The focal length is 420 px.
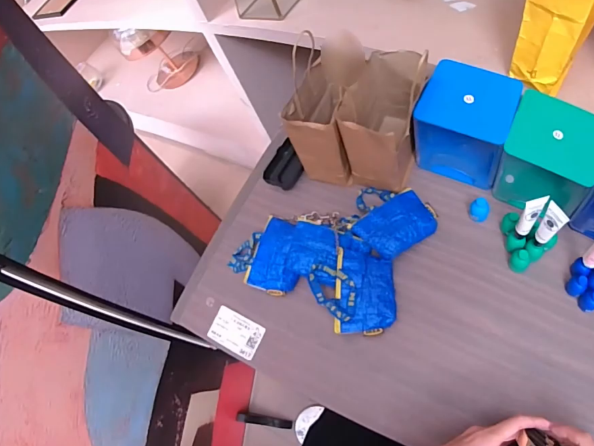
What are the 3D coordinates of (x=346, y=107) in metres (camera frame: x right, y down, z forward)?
(0.056, -0.145, 0.500)

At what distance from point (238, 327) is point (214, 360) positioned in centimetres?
44.6

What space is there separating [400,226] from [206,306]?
30.2 centimetres

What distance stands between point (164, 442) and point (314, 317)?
0.514 metres

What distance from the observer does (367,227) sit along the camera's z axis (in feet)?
1.780

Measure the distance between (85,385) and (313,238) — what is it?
0.437m

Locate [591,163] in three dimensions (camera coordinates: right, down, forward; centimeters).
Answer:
(34.4, -8.6, 40.2)

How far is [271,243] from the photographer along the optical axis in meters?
0.580

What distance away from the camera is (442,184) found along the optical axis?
567 mm

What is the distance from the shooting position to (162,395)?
2.543ft

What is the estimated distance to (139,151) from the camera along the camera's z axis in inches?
34.84

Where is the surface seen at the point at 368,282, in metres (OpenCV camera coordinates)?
(0.089, 0.074, 0.508)

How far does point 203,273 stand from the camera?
24.62 inches

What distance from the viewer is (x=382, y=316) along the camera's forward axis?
1.619 ft

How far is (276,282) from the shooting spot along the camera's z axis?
21.81 inches

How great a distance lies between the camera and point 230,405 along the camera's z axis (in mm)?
1058

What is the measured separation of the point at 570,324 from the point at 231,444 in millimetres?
979
